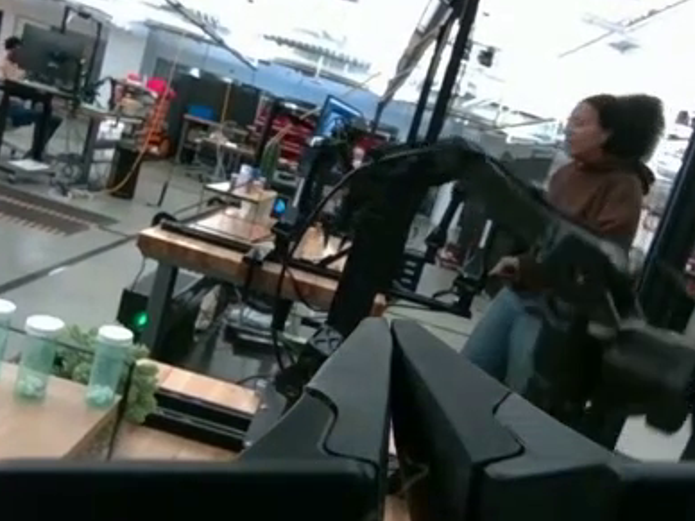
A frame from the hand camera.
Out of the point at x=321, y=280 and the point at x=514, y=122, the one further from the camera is the point at x=514, y=122.
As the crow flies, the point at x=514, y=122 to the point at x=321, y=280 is 3.60 metres.
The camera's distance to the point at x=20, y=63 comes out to 4.90 metres.
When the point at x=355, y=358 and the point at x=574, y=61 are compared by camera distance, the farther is the point at x=574, y=61.
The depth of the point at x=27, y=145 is 5.23 metres.
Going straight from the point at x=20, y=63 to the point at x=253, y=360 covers 3.85 metres.
